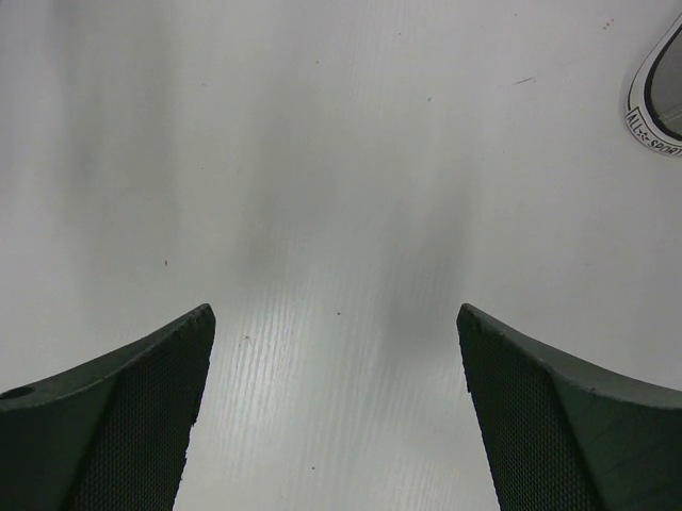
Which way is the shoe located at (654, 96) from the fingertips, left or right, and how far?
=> 19.3 cm right
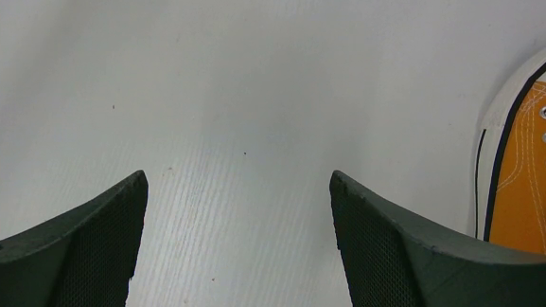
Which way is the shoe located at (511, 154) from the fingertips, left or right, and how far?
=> 18.2 cm right
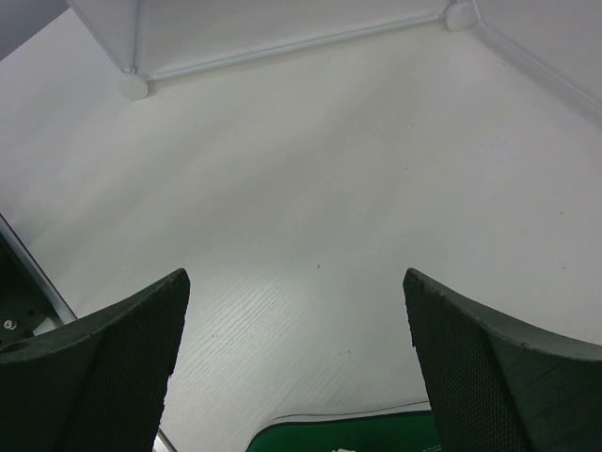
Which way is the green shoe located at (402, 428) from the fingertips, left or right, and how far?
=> 8.0 cm right
